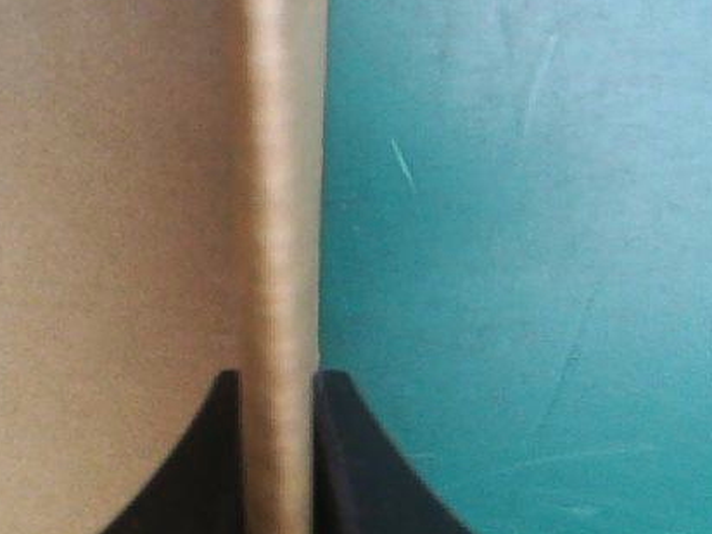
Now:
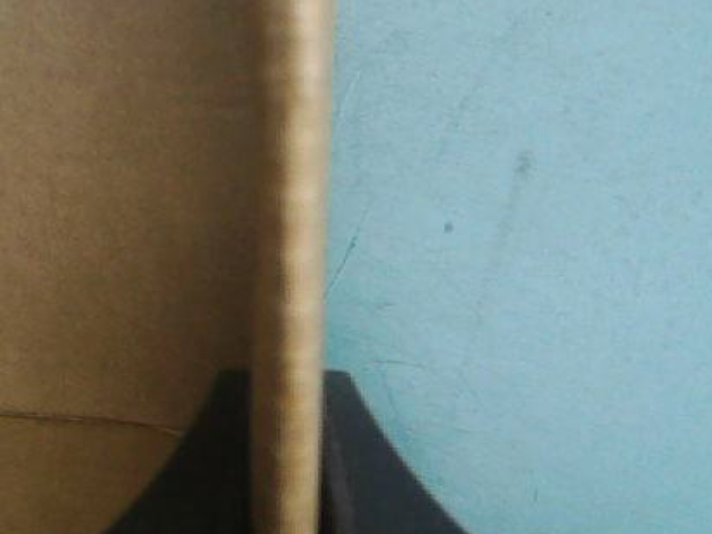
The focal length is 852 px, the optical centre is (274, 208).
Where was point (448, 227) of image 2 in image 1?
out of view
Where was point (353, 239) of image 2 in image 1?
[571, 348]
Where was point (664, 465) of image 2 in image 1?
out of view
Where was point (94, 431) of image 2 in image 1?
out of view
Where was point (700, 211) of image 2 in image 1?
out of view
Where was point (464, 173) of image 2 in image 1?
out of view
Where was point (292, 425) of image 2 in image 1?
moved
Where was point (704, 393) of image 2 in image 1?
out of view
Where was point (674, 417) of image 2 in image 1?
out of view
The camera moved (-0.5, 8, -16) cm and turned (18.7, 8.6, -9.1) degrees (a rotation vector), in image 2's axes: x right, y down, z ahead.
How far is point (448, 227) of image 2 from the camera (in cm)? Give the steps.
In image 1: out of view, so can't triangulate
Estimated depth ≈ 32.4 cm
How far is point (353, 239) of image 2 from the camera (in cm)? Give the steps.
In image 1: (571, 348)
Lens distortion: small
Without the rotation = (571, 348) rotated by (-18.7, -8.6, 9.1) degrees = (410, 690)
Disparity in y = 690 − 239 = 451 px
Pixels from centre = 690 − 208 = 482 px
Depth = (focal length × move down − pixels from centre × move ahead) ÷ disparity = (852 × 8 − 482 × (-16)) ÷ 451 = (6816 − (-7712)) ÷ 451 = 14528 ÷ 451 = 32.2 cm
